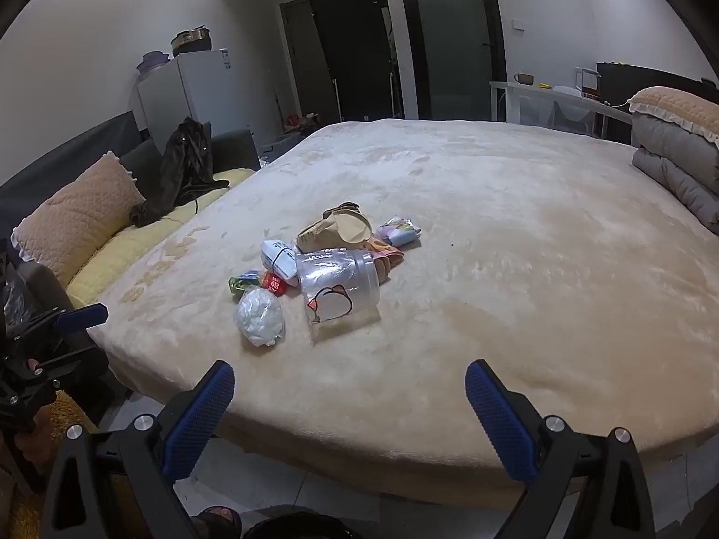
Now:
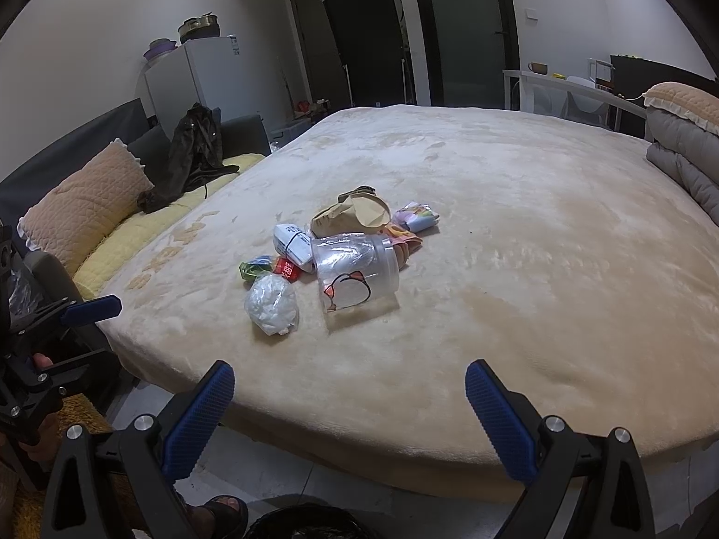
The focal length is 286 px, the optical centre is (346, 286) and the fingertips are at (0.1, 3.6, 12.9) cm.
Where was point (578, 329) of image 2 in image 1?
[558, 336]
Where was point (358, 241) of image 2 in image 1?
[340, 256]
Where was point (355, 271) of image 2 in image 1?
[337, 285]
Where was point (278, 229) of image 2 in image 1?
[266, 245]
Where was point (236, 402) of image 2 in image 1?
[228, 410]
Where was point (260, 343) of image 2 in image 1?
[248, 354]
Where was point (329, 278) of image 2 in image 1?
[312, 292]
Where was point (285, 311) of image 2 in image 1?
[272, 323]
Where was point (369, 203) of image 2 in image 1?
[351, 219]
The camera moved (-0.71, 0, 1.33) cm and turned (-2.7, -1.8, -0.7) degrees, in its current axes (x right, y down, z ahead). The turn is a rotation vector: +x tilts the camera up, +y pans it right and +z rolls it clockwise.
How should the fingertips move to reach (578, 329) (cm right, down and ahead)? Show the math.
Same point in image 1: (558, 336)
Lens distortion: too large to triangulate
Estimated depth ≈ 20.6 cm
Right of the camera ≈ 22.4 cm
Down from the camera ≈ 4.2 cm
Offset = (right, down, depth) - fingertips = (22.4, 4.2, 20.6) - (0.1, 3.6, 12.9) = (22.3, 0.6, 7.7) cm
Between the fingers? no
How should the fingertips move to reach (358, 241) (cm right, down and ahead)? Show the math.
Same point in image 1: (340, 256)
Lens distortion: small
With the camera's turn undone = (340, 256) rotated by (2.7, 1.8, 0.7) degrees = (349, 242)
Shift in x = 349 - 358 = -9 px, too small to triangulate
Estimated depth ≈ 25.6 cm
Right of the camera = (x - centre x) · depth / focal length = (358 - 346) · 25.6 / 286 = 1.1 cm
Down from the camera = (y - centre y) · depth / focal length = (241 - 286) · 25.6 / 286 = -4.0 cm
Offset = (right, down, depth) - fingertips = (1.1, -4.0, 25.6) - (0.1, 3.6, 12.9) = (1.0, -7.6, 12.7) cm
Between the fingers? no
